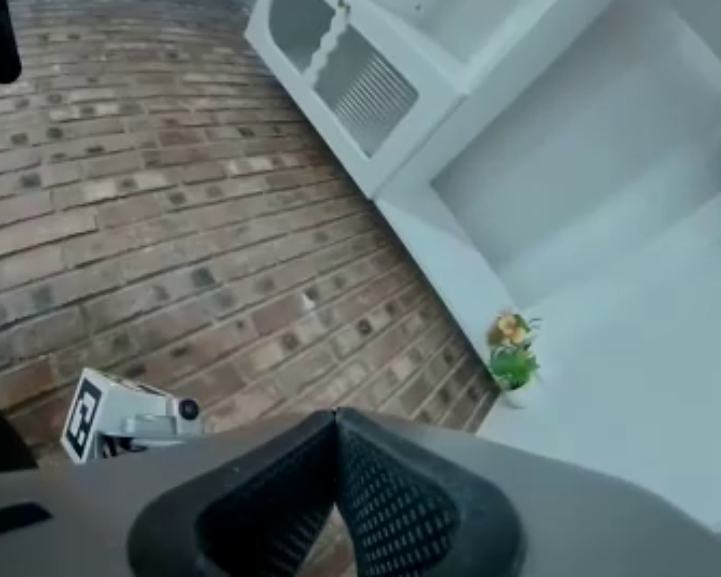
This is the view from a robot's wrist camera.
(1) What distance separates pixel 588,16 from the camera? [inches] Answer in a sentence.
Solution: I'd say 17.2 inches.
(2) Along the viewing direction, how far away is pixel 530,358? [inches] Tell me briefly.
Solution: 21.6 inches from the camera.
(3) Camera distance of pixel 485,304? [inches] Answer in a sentence.
Solution: Its depth is about 29.4 inches.
(4) Estimate the true distance between pixel 177,265 and pixel 115,209. [inches] Tell me briefly.
Solution: Best guess: 6.4 inches.
(5) Okay, how far behind pixel 115,209 does pixel 571,143 sit? [inches] Answer in a sentence.
Solution: That's about 6.4 inches.
